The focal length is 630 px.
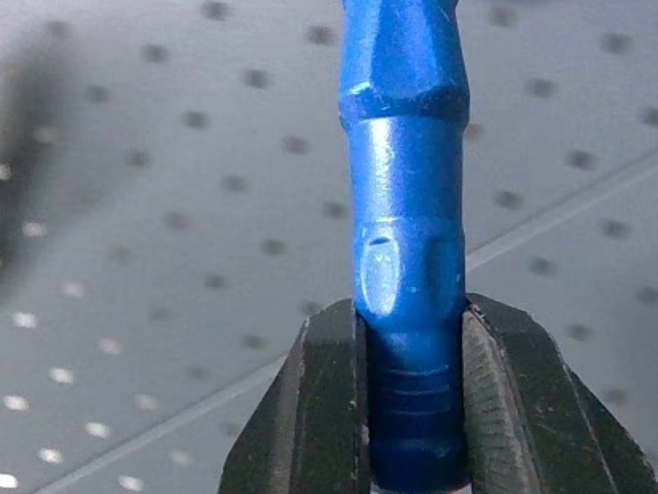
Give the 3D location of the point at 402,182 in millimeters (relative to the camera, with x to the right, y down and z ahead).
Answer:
(11, -9, 93)

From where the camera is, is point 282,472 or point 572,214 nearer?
point 282,472

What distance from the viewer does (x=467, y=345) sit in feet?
0.292

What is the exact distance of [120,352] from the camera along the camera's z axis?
24.1cm

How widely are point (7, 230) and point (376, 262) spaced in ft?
0.632

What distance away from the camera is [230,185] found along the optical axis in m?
0.222

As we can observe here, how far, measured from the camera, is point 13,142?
23.0cm

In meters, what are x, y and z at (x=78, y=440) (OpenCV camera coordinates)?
(-0.100, 0.078, 0.250)

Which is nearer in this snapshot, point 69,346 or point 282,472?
point 282,472

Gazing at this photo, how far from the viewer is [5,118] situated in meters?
0.229

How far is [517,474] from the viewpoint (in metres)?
0.064

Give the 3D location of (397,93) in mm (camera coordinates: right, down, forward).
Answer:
(10, -22, 92)

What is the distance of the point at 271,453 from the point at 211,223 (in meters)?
0.166

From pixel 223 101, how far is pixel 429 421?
157 millimetres

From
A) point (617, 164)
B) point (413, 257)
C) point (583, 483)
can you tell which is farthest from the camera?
point (617, 164)

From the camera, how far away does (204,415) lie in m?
0.241

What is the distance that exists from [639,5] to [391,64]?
139 millimetres

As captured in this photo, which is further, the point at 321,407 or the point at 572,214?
the point at 572,214

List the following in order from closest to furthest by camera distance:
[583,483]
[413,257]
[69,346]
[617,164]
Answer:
[583,483] < [413,257] < [617,164] < [69,346]

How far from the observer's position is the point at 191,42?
214 millimetres

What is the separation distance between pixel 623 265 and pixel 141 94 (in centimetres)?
17.4

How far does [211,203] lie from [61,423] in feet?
0.361

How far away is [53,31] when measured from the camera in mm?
220
